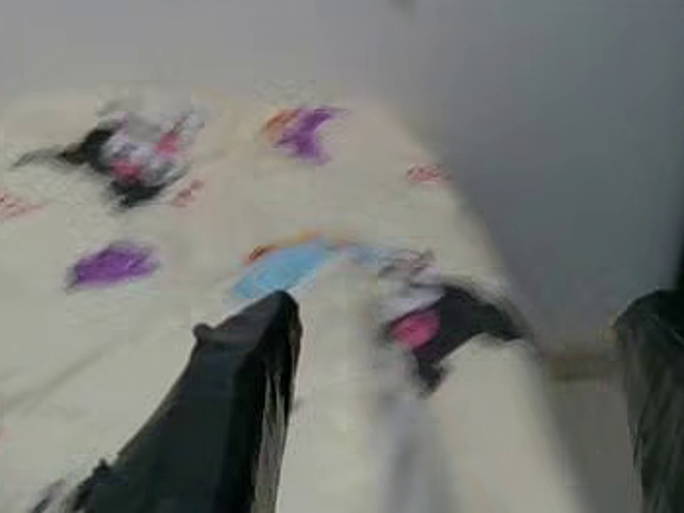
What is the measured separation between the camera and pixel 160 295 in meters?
0.689

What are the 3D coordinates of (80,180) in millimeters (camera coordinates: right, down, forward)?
(-319, -94, 982)

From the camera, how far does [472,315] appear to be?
74.6cm

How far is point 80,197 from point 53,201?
0.030 meters

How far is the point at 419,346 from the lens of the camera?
72.0 cm

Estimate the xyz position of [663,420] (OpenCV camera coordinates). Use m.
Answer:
(0.036, 0.019, 0.089)

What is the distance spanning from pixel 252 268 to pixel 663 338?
60.4 centimetres

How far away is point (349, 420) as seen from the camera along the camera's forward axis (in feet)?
1.587

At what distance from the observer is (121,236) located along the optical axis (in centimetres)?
87.5

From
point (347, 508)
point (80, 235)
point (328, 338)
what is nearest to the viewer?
point (347, 508)

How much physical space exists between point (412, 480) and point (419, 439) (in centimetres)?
4.1

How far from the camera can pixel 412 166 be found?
99.3 centimetres

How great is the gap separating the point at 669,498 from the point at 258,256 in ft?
2.519

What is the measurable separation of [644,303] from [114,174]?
967mm

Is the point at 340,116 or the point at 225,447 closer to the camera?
the point at 225,447

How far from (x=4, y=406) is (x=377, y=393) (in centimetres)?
29.1

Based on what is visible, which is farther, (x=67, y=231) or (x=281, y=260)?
(x=67, y=231)

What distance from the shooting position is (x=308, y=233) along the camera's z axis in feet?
2.907

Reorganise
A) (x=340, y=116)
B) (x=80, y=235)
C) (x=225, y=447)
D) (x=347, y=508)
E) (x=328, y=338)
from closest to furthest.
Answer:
1. (x=225, y=447)
2. (x=347, y=508)
3. (x=328, y=338)
4. (x=80, y=235)
5. (x=340, y=116)

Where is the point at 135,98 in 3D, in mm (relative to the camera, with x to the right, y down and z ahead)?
(-285, -218, 1101)

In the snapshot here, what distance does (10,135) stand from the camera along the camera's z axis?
3.516 ft

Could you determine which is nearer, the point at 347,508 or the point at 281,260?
the point at 347,508

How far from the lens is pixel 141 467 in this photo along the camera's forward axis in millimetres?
73
